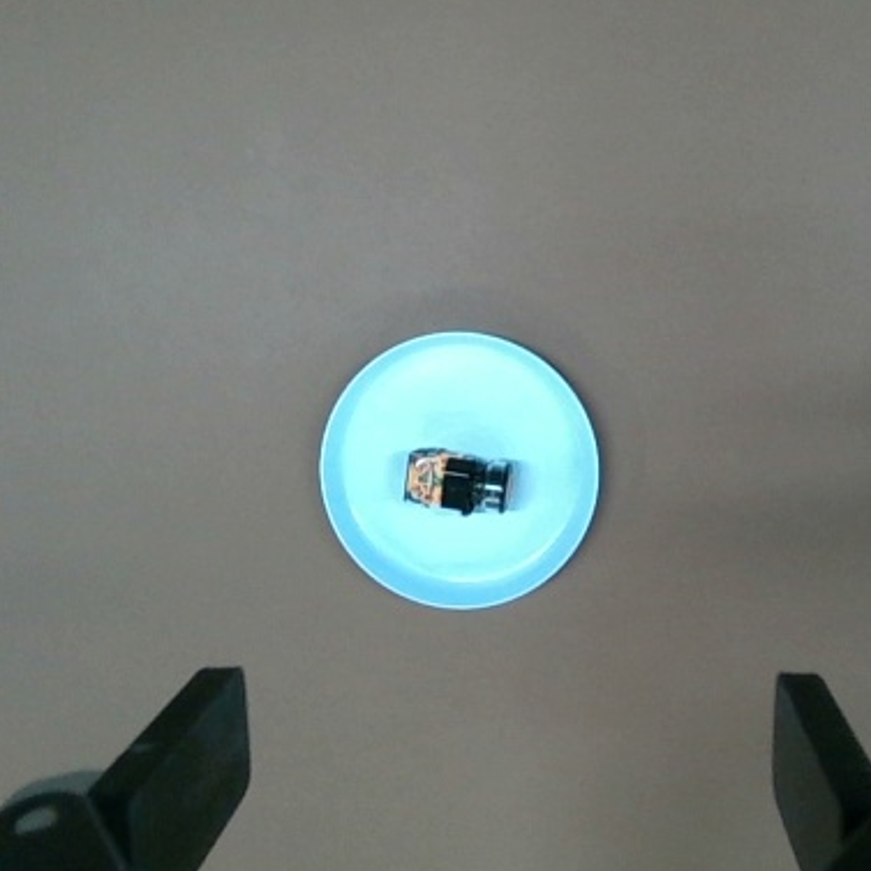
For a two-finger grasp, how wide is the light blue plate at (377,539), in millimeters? 189 millimeters.
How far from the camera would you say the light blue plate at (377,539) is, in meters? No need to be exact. 0.62 meters.
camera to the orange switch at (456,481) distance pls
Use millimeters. 580 millimeters.
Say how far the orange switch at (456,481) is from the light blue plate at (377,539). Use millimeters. 82 millimeters.
